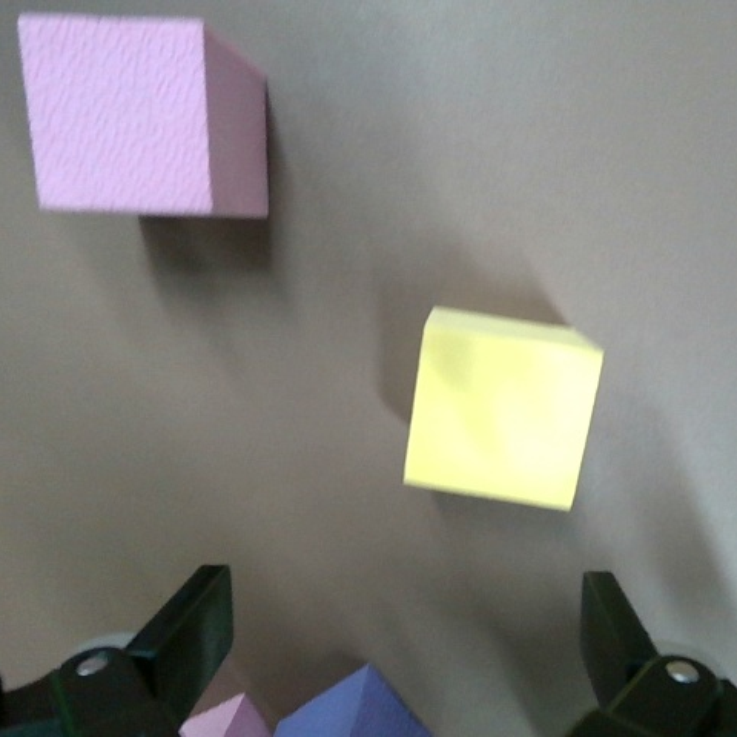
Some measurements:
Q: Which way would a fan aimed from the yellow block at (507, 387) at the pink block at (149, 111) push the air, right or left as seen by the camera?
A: left
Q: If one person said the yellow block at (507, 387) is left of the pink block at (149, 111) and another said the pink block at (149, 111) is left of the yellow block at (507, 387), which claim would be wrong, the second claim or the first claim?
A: the first claim
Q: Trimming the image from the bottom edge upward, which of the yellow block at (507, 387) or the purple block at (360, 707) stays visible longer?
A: the yellow block
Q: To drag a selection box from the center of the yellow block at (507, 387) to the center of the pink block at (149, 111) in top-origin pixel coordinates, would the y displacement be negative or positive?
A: negative
